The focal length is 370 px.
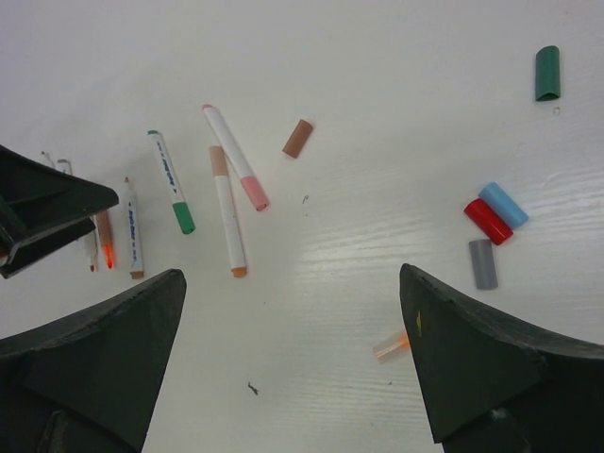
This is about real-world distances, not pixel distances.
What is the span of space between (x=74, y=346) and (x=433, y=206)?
0.736 ft

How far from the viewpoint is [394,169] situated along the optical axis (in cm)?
26.7

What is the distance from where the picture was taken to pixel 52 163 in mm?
482

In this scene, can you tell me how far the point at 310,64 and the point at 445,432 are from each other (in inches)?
11.31

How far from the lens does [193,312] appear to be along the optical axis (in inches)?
13.40

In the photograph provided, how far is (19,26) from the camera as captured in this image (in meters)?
0.573

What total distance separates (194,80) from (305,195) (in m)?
0.182

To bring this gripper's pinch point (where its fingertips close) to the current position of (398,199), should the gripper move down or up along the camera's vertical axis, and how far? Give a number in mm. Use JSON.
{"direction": "up", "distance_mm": 40}

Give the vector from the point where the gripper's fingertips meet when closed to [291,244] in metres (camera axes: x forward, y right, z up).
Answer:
(0.151, -0.005, 0.006)

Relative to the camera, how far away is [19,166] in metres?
0.255

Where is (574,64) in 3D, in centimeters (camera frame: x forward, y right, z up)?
(22.2, 16.3, 9.9)

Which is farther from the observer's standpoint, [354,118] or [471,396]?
[354,118]

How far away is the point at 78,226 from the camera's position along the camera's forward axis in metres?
0.343

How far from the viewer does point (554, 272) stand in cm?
21.5

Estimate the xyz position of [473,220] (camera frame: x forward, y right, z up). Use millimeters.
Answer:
(237, 109, 6)

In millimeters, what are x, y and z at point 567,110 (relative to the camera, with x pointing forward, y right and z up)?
(221, 159, 71)

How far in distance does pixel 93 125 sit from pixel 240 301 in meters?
0.305

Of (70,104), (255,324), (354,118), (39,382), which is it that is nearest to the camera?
(39,382)

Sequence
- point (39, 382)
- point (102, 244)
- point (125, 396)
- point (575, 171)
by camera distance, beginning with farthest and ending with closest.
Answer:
1. point (102, 244)
2. point (575, 171)
3. point (125, 396)
4. point (39, 382)

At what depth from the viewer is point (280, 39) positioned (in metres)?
0.329

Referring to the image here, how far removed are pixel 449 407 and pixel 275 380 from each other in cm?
21.5

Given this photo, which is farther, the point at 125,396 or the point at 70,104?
the point at 70,104

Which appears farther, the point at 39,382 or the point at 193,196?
the point at 193,196

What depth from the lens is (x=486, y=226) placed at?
229 millimetres

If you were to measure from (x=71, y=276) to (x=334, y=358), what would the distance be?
0.341 m

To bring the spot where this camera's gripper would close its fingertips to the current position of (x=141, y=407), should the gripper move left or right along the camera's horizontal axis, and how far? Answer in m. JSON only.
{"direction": "left", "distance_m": 0.043}

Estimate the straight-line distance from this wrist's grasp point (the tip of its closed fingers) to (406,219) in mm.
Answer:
137
